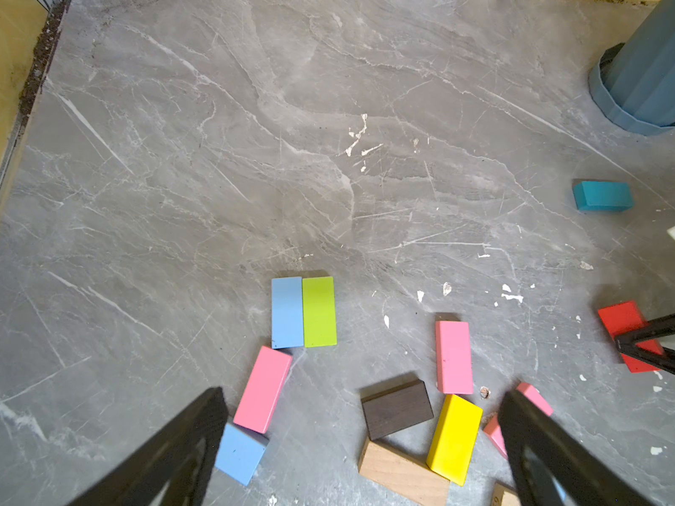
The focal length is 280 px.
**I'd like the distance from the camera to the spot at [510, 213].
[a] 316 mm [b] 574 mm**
a

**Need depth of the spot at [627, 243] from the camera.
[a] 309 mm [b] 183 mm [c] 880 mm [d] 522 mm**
a

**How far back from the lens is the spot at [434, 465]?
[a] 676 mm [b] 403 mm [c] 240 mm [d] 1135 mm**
c

